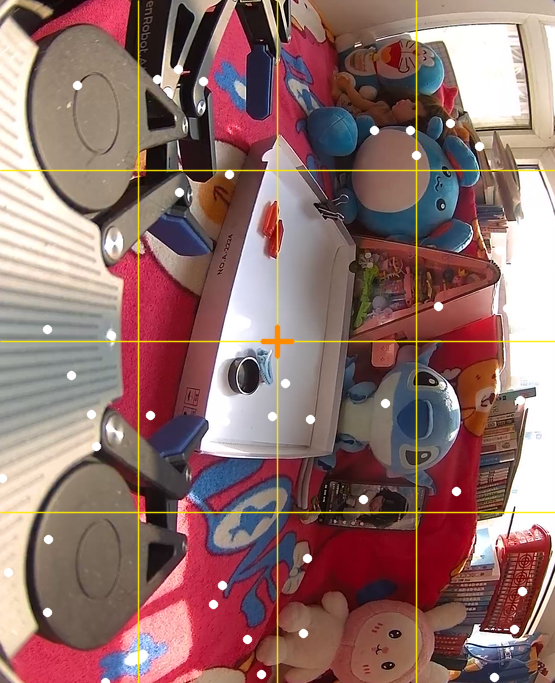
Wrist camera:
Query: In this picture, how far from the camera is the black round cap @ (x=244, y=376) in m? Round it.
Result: 0.29
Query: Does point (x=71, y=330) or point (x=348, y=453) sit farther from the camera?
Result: point (x=348, y=453)
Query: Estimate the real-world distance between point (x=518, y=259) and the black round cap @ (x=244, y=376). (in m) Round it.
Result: 0.75
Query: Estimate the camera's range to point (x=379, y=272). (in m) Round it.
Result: 0.45
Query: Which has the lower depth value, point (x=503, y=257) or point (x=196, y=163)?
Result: point (x=196, y=163)
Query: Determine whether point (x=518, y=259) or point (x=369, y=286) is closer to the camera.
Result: point (x=369, y=286)
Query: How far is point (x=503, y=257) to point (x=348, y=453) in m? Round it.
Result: 0.51
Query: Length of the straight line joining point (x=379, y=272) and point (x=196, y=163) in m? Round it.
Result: 0.36
